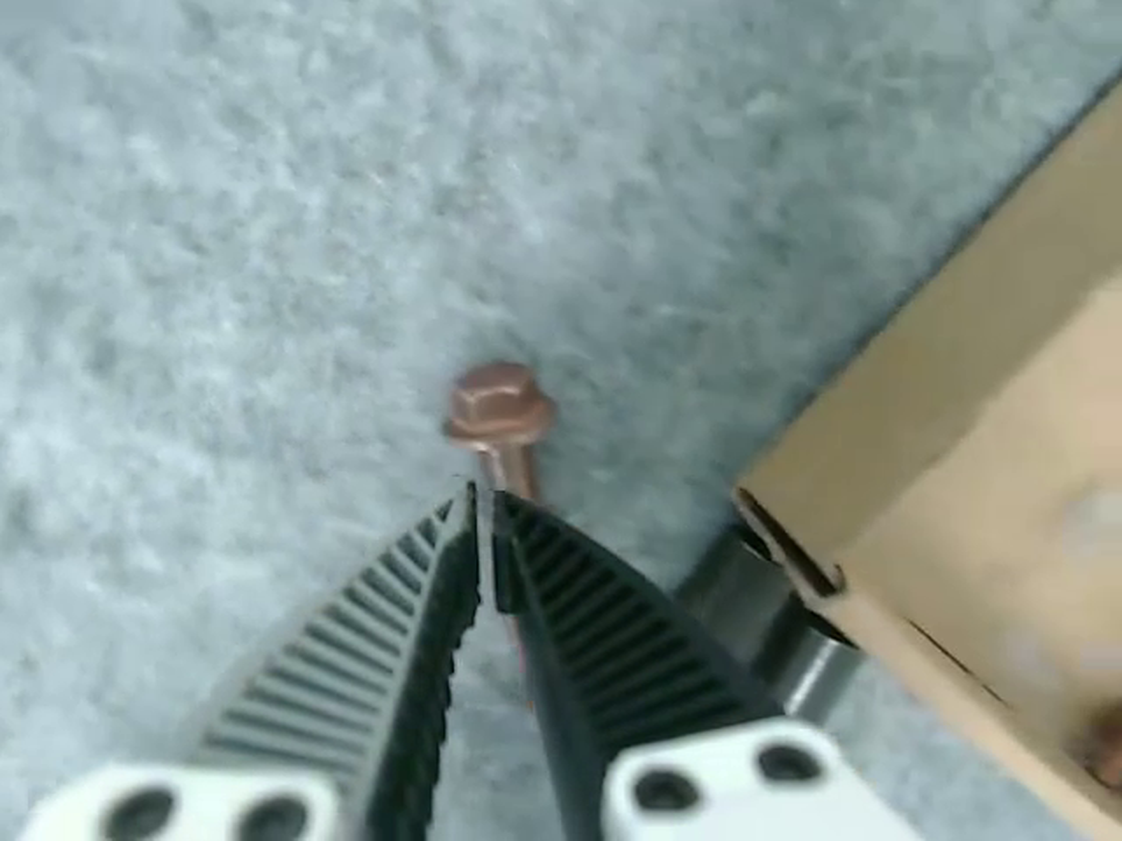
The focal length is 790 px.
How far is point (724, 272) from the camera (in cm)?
14.9
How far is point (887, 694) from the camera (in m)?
0.169
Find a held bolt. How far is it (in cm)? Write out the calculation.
Position in the image: (498, 409)
Edge pixels: (447, 415), (545, 436)
Span in the image = sqrt((545 - 447)**2 + (436 - 415)**2) = 100 px
Actual span ~ 1.8 cm
Distance from the camera = focal length * actual span / span in the image = 790 * 1.8 / 100 = 14.2 cm
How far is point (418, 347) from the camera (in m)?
0.147
